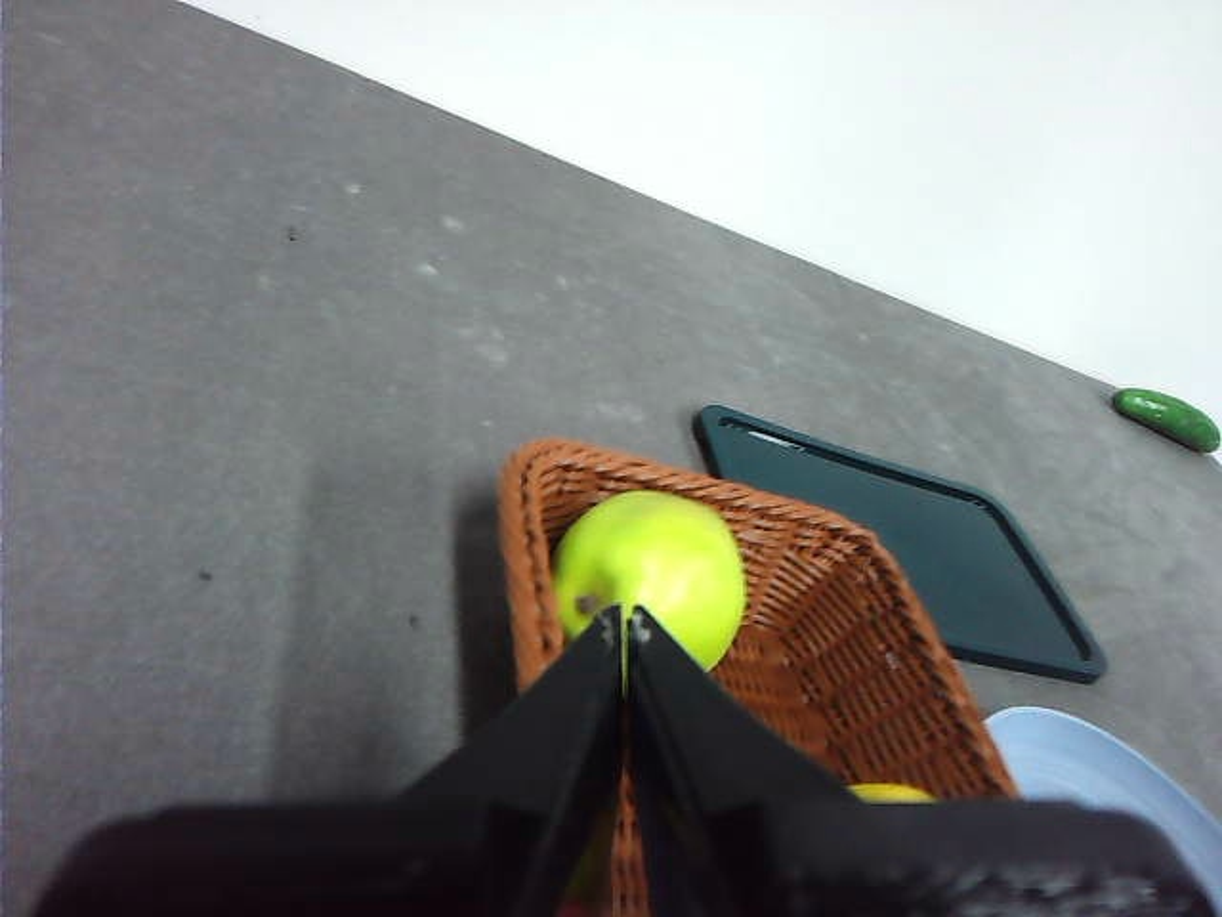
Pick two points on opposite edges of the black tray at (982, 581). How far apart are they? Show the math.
Real size ≈ 25.3 cm
Edges: (769, 422), (1103, 674)
Size in the image = √((1103 − 769)² + (674 − 422)²) = 418 px
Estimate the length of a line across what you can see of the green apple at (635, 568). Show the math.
Real size ≈ 6.9 cm
Edges: (557, 550), (743, 594)
Size in the image = √((743 − 557)² + (594 − 550)²) = 191 px
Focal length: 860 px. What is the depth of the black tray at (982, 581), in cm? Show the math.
Depth = focal length × real size / size in the image = 860 × 25.3 / 418 = 52.1 cm
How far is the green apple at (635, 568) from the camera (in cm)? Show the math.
Depth = focal length × real size / size in the image = 860 × 6.9 / 191 = 31.1 cm
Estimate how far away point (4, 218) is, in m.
0.38
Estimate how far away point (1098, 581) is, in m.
0.64
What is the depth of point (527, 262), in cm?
58.1
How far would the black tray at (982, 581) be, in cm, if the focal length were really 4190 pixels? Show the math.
Depth = focal length × real size / size in the image = 4190 × 25.3 / 418 = 253.6 cm
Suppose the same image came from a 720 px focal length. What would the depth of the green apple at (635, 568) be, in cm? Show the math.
Depth = focal length × real size / size in the image = 720 × 6.9 / 191 = 26.0 cm
